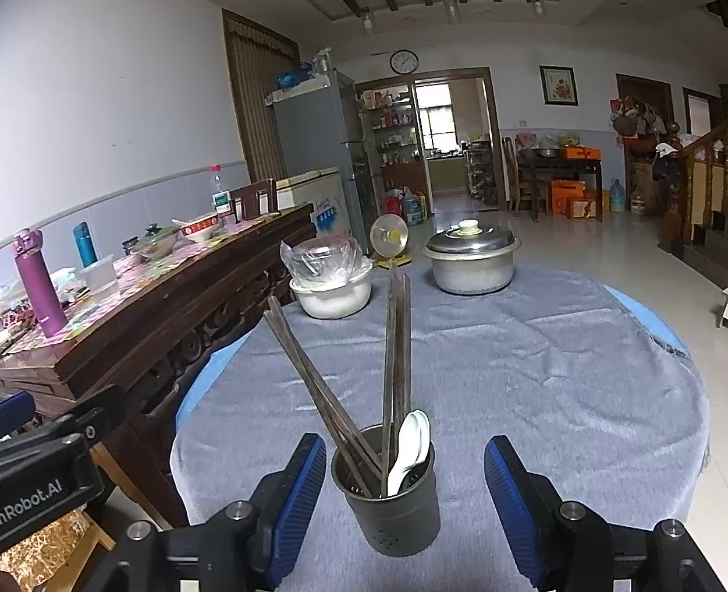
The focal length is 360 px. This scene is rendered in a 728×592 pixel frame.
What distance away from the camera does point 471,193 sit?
4997mm

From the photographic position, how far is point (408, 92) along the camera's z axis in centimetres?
439.1

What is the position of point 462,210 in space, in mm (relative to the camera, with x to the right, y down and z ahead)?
(1336, -1222, 4762)

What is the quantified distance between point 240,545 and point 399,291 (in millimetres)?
250

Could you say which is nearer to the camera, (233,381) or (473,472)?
(473,472)

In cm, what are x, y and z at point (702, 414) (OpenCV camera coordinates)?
(42.7, 13.3, 28.1)

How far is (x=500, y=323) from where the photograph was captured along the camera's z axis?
1.962 ft

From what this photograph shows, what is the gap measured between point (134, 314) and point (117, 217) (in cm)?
133.2

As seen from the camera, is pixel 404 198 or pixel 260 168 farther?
pixel 404 198

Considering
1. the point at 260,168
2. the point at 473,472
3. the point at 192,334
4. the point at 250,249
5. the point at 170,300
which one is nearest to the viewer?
the point at 473,472

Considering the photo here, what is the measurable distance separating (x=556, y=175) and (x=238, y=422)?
15.003 feet

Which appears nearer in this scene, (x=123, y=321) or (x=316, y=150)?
(x=123, y=321)

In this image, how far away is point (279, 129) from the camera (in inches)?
120.76

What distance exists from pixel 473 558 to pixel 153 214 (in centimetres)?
204.2

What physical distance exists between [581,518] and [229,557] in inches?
3.22

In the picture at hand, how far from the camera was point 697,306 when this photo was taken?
147.8cm

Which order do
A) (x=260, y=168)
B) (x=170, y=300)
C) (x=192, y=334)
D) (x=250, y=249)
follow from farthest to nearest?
1. (x=260, y=168)
2. (x=250, y=249)
3. (x=192, y=334)
4. (x=170, y=300)

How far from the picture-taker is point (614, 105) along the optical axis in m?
3.53

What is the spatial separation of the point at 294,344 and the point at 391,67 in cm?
506.5

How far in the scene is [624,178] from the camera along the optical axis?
150.92 inches

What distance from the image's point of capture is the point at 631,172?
3.72 metres

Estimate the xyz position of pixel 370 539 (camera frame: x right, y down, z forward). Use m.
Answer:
(0.001, 0.211, 0.261)

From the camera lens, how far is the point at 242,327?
2.669ft
